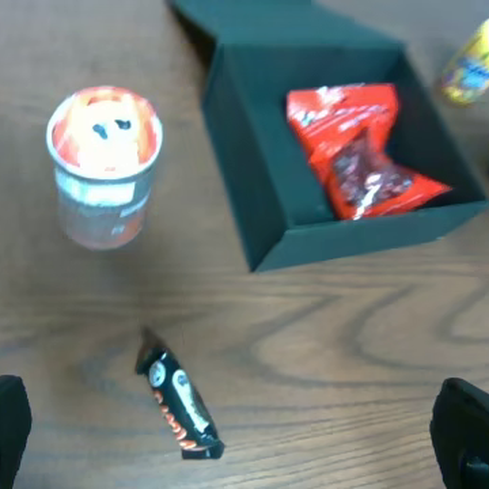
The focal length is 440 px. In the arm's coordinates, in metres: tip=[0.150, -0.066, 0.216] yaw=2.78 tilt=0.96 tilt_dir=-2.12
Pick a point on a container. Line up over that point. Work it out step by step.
Container: pixel (105, 131)
Where the gripper would land: (131, 449)
Error right in the image ≈ -0.045 m
Error up in the image ≈ 0.178 m
Image right, in the arm's axes = (cos(yaw), sin(yaw)) = (cos(2.78), sin(2.78)) = (-0.935, 0.354)
Image up, in the arm's axes = (-sin(yaw), cos(yaw)) = (-0.354, -0.935)
Move = error right · image right + error up · image up = -0.045 · (-0.935, 0.354) + 0.178 · (-0.354, -0.935) = (-0.021, -0.182) m
Target = tip + move = (0.150, -0.066) + (-0.021, -0.182) = (0.129, -0.248) m
Length of the move = √((-0.021)² + (-0.182)²) = 0.183 m
Lined up to begin with (within 0.02 m)? 0.183 ≥ 0.02, so no
